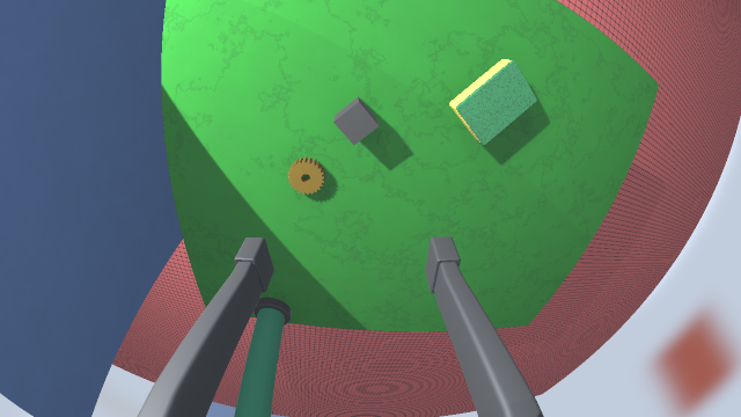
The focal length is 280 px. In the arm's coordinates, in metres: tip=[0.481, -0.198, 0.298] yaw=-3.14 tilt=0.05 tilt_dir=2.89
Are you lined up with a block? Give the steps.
Block: at (356, 121)
Spot straight below the gripper: (351, 116)
Offset right in the picture ≈ 0.006 m
Offset up in the picture ≈ -0.007 m
Picture right, in the arm's axes = (cos(yaw), sin(yaw)) = (cos(-3.14), sin(-3.14)) = (-1.000, -0.002)
Picture up, in the arm's axes = (-sin(yaw), cos(yaw)) = (0.002, -1.000)
Move = offset right × picture right + offset up × picture up = 0.006 × (-1.000, -0.002) + (-0.007) × (0.002, -1.000) = (-0.006, 0.007) m
Goal = tip + move = (0.481, -0.198) + (-0.006, 0.007) = (0.475, -0.191) m
Length of the move = √((-0.006)² + 0.007²) = 0.009 m
Lined up (within 0.02 m)? 0.009 < 0.02, so yes
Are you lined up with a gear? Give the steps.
Gear: at (303, 181)
Spot straight below the gripper: (351, 116)
Offset right in the picture ≈ -0.074 m
Offset up in the picture ≈ -0.102 m
Picture right, in the arm's axes = (cos(yaw), sin(yaw)) = (cos(-3.14), sin(-3.14)) = (-1.000, -0.002)
Picture up, in the arm's axes = (-sin(yaw), cos(yaw)) = (0.002, -1.000)
Move = offset right × picture right + offset up × picture up = -0.074 × (-1.000, -0.002) + (-0.102) × (0.002, -1.000) = (0.074, 0.102) m
Goal = tip + move = (0.481, -0.198) + (0.074, 0.102) = (0.555, -0.096) m
Length of the move = √(0.074² + 0.102²) = 0.126 m
Lined up (within 0.02 m)? 0.126 ≥ 0.02, so no
